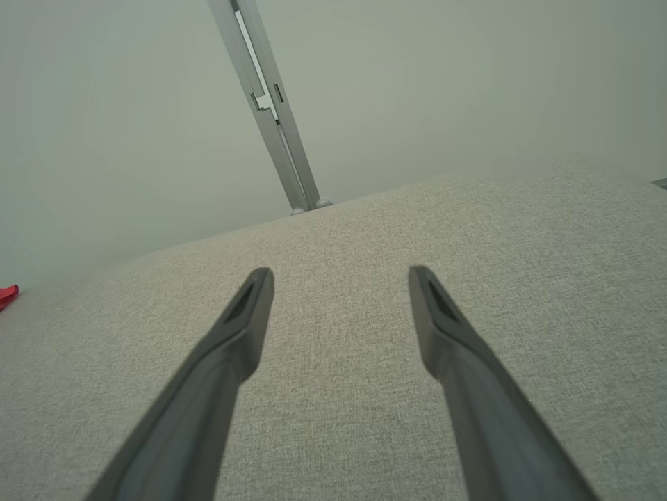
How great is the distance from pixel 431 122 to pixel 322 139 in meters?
0.208

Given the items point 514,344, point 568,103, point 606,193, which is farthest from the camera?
point 568,103

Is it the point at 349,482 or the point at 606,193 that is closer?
the point at 349,482

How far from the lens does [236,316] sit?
0.087 m

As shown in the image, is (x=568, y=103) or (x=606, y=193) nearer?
(x=606, y=193)

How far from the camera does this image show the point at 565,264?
0.880 feet

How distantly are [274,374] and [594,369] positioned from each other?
0.202 meters

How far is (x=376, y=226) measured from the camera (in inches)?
14.75

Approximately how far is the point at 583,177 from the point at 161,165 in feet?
2.263

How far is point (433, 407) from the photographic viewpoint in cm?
20.4

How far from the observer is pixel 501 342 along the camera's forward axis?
0.226 m

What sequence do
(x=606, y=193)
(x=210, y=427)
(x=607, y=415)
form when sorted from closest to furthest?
(x=210, y=427) < (x=607, y=415) < (x=606, y=193)

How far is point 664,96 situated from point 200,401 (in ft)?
2.748

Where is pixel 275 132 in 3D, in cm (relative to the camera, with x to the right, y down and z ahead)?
(-11.2, -22.9, 65.9)

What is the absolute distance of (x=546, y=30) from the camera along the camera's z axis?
537mm

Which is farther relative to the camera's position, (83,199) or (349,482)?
(83,199)

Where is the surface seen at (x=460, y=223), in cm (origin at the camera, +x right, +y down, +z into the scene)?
(12.6, -2.7, 34.1)

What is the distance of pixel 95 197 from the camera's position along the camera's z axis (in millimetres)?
701

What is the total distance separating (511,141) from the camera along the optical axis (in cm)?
64.1

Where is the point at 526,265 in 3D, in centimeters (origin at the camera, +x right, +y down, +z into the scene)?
(15.5, 1.2, 27.6)

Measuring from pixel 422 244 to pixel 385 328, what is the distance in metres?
0.106

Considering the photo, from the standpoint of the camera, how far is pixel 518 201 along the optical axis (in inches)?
13.78

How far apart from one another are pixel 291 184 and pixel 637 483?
26.02 inches
